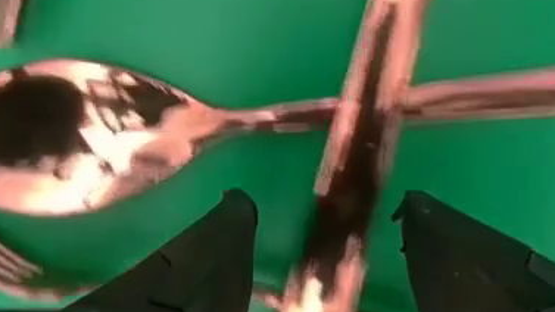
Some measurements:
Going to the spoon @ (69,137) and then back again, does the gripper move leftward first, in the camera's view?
yes
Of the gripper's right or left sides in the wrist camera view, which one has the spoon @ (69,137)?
left
